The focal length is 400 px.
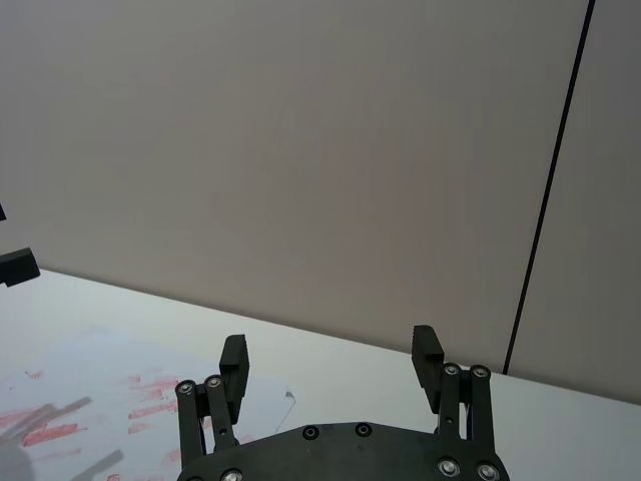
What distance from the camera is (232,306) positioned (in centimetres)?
54.3

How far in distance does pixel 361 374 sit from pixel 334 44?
35.0 centimetres

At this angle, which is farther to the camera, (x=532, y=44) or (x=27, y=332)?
(x=27, y=332)

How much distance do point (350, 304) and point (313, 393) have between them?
0.410 ft

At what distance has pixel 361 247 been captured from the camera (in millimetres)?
463

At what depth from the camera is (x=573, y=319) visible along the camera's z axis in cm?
41.7

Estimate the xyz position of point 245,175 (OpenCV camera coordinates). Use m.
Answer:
(-0.093, -0.079, 0.477)

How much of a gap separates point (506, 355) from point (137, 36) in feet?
1.879

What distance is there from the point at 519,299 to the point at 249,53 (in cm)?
40.1

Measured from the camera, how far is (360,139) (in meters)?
0.426

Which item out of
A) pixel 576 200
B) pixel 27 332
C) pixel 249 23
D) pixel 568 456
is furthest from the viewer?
pixel 27 332

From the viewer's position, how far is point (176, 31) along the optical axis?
1.470ft

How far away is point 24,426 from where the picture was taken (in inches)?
13.89

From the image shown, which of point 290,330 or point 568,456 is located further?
point 290,330

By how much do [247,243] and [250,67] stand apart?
20.8 cm

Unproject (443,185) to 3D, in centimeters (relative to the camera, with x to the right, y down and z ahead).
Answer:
(12.7, -5.8, 41.5)

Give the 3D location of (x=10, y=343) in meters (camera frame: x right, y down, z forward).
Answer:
(-0.363, 0.119, 0.454)

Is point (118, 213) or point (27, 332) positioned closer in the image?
point (27, 332)

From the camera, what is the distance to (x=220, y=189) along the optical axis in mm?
493

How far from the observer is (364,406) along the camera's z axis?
1.271ft

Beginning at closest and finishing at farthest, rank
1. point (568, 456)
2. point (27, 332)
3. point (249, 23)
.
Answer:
point (568, 456)
point (249, 23)
point (27, 332)

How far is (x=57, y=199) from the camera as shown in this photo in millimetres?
577

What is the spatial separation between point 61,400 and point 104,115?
34.5cm
